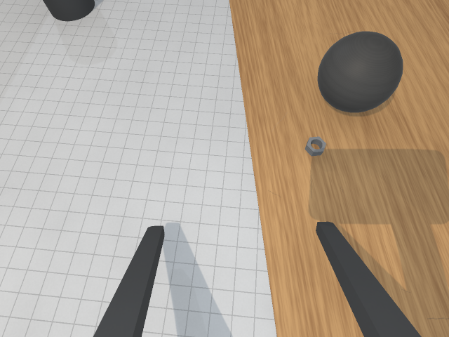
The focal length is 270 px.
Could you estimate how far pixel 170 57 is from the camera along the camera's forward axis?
0.189 metres

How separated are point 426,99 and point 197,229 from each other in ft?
0.533

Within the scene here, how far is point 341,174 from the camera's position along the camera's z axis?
15.0 centimetres

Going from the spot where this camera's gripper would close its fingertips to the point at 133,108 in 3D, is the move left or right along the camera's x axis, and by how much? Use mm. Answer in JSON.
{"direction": "left", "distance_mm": 65}

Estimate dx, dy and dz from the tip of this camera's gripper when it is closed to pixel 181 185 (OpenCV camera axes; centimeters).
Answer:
(-3.1, -1.9, 1.9)

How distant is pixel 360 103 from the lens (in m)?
0.143

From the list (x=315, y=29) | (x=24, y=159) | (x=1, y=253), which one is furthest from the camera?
(x=315, y=29)

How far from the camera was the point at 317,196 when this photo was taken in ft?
0.476

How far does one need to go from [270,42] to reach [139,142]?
0.382 feet

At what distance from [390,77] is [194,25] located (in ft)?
0.458

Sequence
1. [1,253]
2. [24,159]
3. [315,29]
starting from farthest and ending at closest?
1. [315,29]
2. [24,159]
3. [1,253]

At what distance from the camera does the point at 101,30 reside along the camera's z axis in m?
0.202

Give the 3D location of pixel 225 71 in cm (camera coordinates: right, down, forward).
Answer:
(0.1, -6.5, 18.3)

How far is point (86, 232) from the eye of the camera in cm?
13.9

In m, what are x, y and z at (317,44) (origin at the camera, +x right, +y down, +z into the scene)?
(0.066, -0.088, 0.193)

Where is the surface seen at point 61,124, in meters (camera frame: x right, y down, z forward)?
(-0.100, -0.027, 0.166)

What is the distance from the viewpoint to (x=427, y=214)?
140mm

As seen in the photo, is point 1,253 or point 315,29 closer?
point 1,253

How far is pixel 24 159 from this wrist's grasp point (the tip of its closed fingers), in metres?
0.130

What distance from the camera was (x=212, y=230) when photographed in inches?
5.44

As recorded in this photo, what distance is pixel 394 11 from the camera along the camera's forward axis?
0.679 feet

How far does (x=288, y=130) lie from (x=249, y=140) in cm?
2.4

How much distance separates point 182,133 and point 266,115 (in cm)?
5.3

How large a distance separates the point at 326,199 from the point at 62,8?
22.3cm

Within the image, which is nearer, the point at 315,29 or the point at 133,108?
the point at 133,108

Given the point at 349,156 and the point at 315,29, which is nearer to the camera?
the point at 349,156
